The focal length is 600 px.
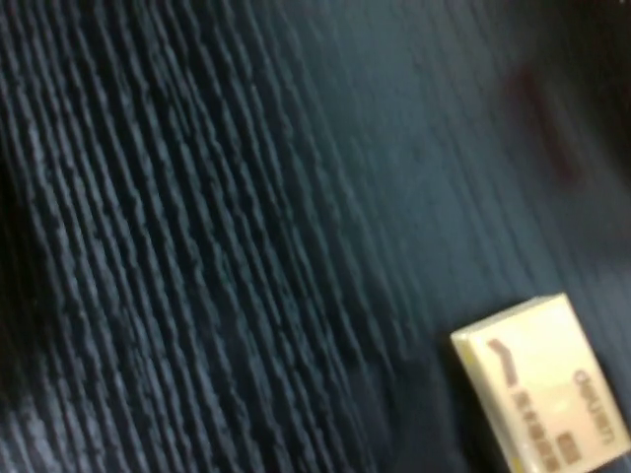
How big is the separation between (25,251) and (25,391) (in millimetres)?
27

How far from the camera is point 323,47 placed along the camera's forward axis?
0.134 m

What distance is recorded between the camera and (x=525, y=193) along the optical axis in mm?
136

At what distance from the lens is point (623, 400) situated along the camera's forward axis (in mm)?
132

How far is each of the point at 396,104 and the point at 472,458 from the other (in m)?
0.078

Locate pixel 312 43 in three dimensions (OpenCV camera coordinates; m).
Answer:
(0.000, -0.046, 0.134)

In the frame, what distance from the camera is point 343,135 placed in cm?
13.2

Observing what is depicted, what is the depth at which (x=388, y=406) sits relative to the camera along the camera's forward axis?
12.4 cm

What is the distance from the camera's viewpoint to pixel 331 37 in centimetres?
13.4

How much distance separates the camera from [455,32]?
0.452ft

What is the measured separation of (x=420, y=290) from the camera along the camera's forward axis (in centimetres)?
13.0

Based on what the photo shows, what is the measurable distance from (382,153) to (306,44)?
29 millimetres

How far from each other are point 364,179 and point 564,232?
0.154ft

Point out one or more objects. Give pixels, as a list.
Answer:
- eraser (543, 385)

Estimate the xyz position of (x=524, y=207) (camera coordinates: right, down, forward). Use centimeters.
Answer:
(4.8, -0.9, 13.6)
